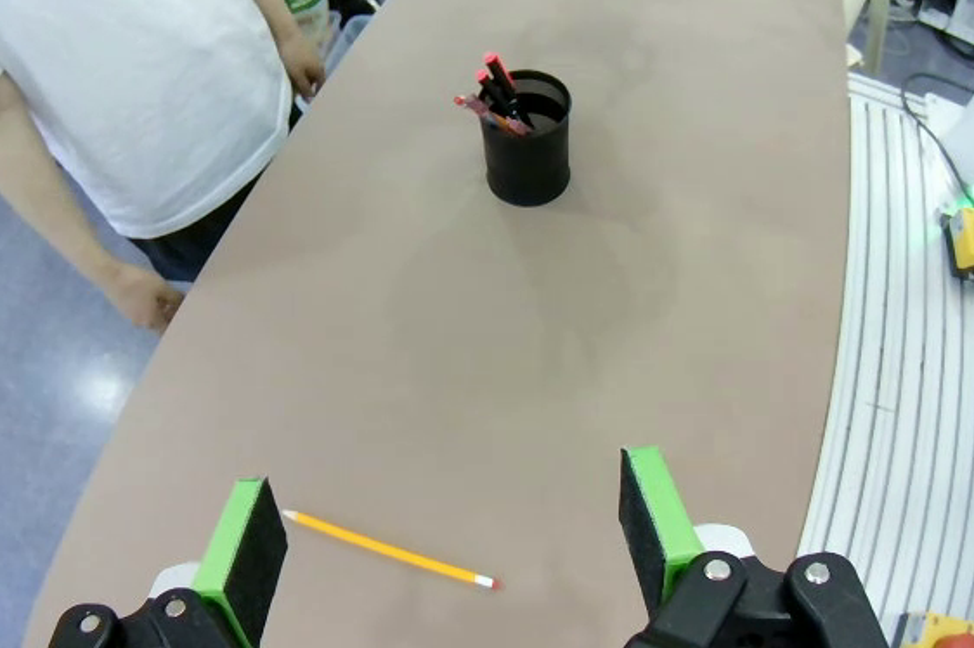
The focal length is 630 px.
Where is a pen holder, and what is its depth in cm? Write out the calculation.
Pixel: (527, 165)
Opposite edges: (523, 205), (526, 70)
Size in pixels = sqrt((526 - 523)**2 + (205 - 70)**2) = 135 px
Actual size ~ 12.7 cm
Distance from the camera = focal length * actual size / size in pixels = 630 * 12.7 / 135 = 59.3 cm
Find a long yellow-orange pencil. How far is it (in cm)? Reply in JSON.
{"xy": [307, 520], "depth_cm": 48.0}
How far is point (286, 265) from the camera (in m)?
0.60
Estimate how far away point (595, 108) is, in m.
0.64
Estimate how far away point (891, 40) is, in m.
1.80
